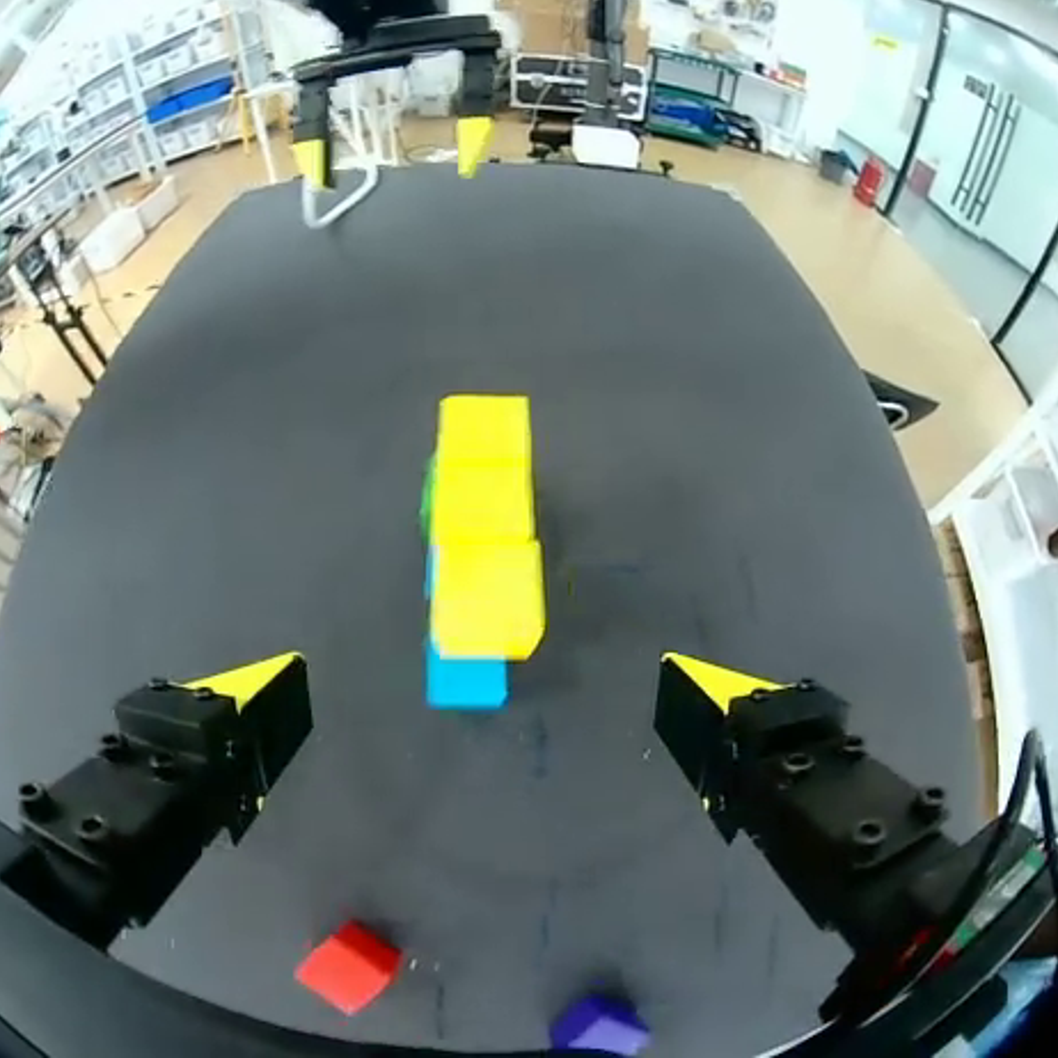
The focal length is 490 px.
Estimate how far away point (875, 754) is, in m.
0.173
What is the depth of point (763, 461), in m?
0.272
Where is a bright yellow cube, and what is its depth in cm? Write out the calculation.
Location: (488, 605)
Endpoints: (487, 543), (487, 656)
Span in pixels = 656 - 543 = 113 px
Actual span: about 3.4 cm
Distance = focal length * actual span / span in pixels = 490 * 3.4 / 113 = 14.7 cm
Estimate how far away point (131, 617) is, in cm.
21.3
